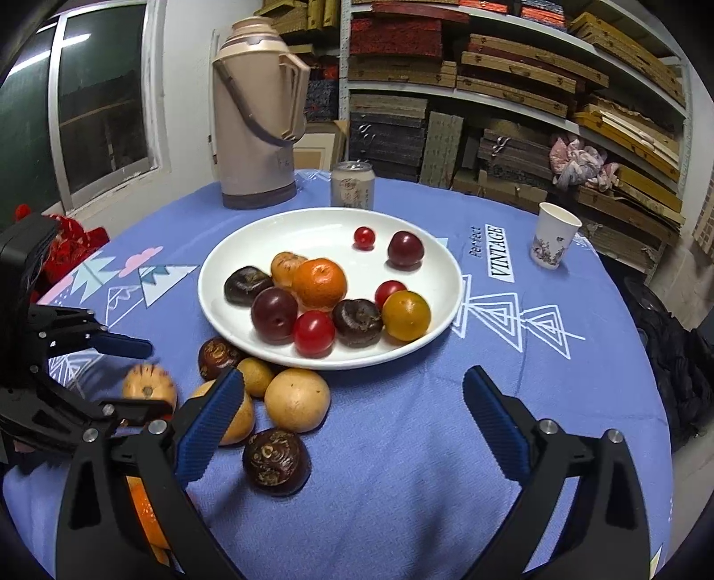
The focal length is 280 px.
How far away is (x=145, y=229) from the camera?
0.402m

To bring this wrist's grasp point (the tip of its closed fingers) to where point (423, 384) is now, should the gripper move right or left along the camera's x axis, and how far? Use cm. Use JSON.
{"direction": "right", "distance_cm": 5.2}

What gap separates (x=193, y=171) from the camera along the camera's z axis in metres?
1.220

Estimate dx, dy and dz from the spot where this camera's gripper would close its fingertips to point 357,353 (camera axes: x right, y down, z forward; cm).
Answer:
(0.3, 0.9, 7.6)

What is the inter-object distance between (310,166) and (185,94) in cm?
83.3

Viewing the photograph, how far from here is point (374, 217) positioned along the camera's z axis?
354mm

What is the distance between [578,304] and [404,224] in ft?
0.853

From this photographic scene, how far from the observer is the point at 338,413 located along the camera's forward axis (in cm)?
17.6

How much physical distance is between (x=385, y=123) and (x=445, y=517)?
1434 mm

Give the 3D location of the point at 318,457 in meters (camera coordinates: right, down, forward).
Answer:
(-0.021, 0.103, 0.150)

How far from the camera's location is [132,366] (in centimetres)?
18.6

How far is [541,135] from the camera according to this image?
3.002ft

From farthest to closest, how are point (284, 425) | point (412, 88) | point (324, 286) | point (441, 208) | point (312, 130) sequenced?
point (312, 130) > point (412, 88) > point (441, 208) > point (324, 286) > point (284, 425)

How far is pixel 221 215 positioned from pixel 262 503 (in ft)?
1.498

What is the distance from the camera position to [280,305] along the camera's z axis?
19.5 centimetres

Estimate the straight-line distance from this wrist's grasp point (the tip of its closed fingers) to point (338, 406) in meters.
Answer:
0.068

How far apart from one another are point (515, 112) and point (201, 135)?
5.208 feet

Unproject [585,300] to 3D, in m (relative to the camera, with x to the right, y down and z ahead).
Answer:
(0.316, 0.009, 0.273)

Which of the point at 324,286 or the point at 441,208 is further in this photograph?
the point at 441,208

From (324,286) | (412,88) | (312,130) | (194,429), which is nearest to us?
(194,429)

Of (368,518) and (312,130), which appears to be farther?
(312,130)

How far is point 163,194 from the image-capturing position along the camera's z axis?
1.111m

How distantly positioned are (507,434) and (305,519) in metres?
0.124

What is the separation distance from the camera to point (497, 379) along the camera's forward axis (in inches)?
7.67

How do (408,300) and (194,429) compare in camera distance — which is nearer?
(194,429)

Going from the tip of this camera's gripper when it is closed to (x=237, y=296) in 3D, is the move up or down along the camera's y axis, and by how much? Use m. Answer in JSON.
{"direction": "up", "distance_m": 0.034}

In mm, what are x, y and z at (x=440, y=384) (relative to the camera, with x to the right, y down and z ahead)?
(67, 70, 195)
